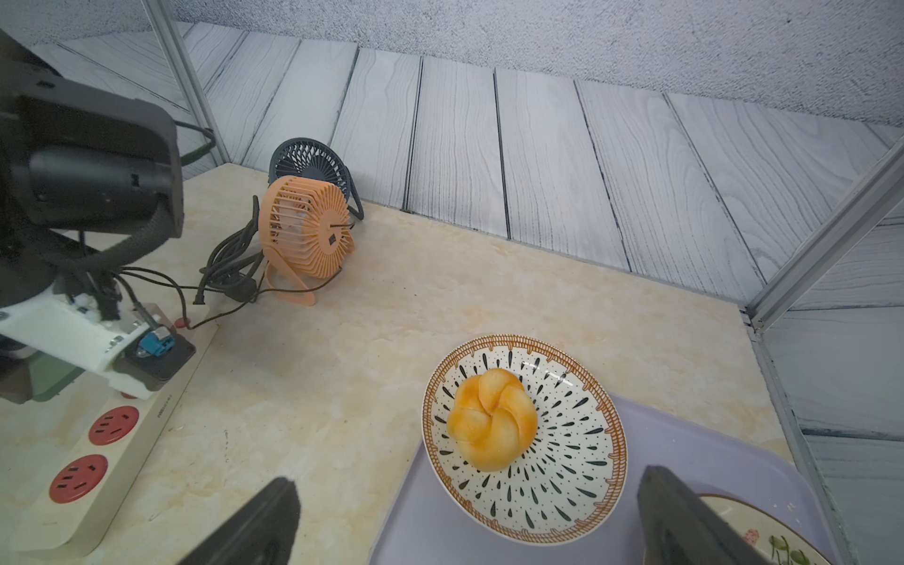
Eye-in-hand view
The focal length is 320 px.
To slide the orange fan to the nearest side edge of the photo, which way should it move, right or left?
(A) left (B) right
(A)
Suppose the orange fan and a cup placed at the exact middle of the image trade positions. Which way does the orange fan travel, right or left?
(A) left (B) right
(B)
